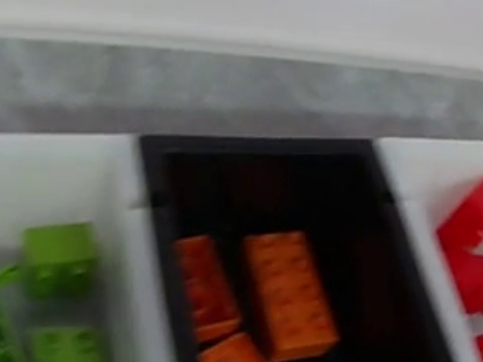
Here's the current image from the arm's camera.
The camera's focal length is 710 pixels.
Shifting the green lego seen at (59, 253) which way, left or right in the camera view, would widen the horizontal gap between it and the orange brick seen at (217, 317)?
Left
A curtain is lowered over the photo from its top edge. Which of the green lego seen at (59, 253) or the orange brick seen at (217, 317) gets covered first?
The green lego
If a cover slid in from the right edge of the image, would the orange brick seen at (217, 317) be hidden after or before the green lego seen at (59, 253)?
Before
